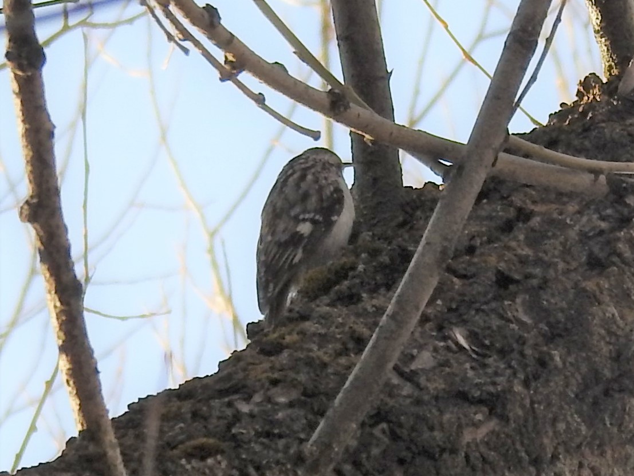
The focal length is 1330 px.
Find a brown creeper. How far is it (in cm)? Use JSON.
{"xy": [301, 225], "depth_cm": 79.2}
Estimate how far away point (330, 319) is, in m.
0.52
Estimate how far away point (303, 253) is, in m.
0.77
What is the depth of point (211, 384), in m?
0.47
